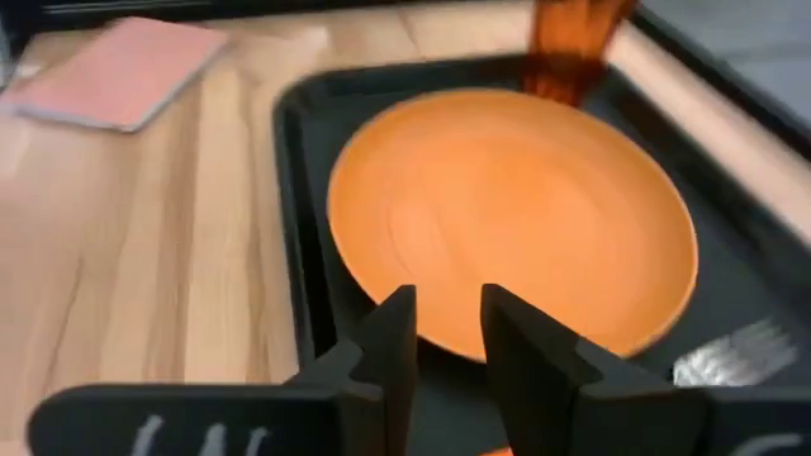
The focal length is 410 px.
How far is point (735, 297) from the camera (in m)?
0.281
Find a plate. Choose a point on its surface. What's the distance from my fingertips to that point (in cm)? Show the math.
Where the fingertips would meet: at (447, 299), depth ≈ 10.9 cm
Plate: at (494, 190), depth ≈ 32.9 cm
Ahead = object depth - fingertip depth = 32.9 - 10.9 = 22.0 cm
Right of the fingertips ≈ 5.9 cm
Down from the fingertips ≈ -5.0 cm
Straight-line distance = sqrt(ahead^2 + right^2 + down^2) = sqrt(22.0^2 + 5.9^2 + (-5.0)^2) = 23.3 cm
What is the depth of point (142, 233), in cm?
29.4
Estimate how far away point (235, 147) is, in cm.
35.5
